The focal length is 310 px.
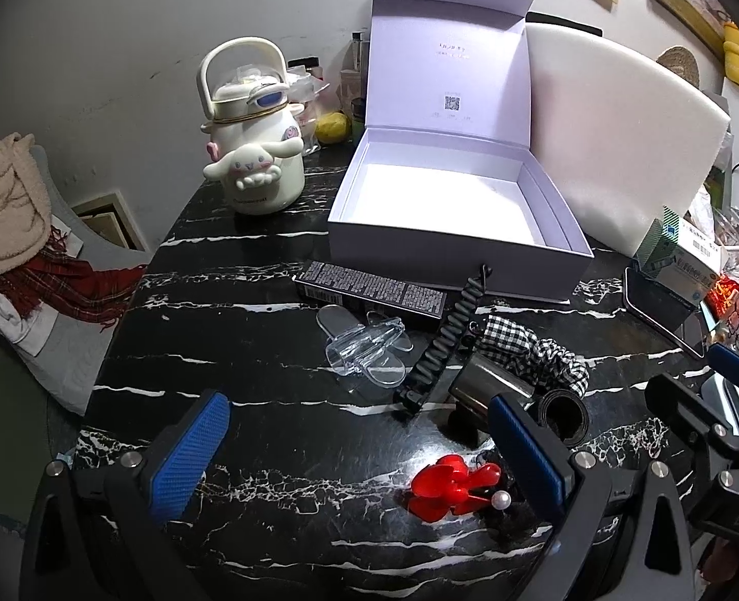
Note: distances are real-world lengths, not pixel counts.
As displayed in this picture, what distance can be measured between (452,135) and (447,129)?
0.034 ft

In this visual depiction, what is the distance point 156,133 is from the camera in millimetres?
540

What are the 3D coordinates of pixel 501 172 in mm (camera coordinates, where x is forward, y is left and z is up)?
(383, -185, 177)

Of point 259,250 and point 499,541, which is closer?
point 499,541

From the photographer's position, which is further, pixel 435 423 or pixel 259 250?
pixel 259 250

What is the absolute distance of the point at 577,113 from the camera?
0.869 ft

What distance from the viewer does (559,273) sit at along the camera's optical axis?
0.229 meters

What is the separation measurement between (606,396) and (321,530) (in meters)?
0.232

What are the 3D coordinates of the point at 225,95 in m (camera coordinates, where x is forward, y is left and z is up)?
(0.226, 0.133, 0.194)

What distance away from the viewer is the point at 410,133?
1.202 feet

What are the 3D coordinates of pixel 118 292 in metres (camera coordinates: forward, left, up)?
(0.610, 0.638, 0.021)

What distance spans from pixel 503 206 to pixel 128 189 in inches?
35.44

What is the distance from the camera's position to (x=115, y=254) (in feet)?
2.154

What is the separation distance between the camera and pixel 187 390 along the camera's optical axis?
19.9 cm

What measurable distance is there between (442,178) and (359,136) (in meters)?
0.148

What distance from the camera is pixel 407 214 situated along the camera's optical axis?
1.076 feet

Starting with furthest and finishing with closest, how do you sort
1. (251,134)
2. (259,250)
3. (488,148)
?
(488,148), (259,250), (251,134)

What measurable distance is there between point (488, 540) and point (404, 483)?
67mm

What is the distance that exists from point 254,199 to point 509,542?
0.367 metres

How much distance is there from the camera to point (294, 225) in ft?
1.055

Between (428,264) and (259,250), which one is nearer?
(428,264)

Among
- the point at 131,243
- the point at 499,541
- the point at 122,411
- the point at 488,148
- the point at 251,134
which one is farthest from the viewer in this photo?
the point at 131,243

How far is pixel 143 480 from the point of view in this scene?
2.07 inches
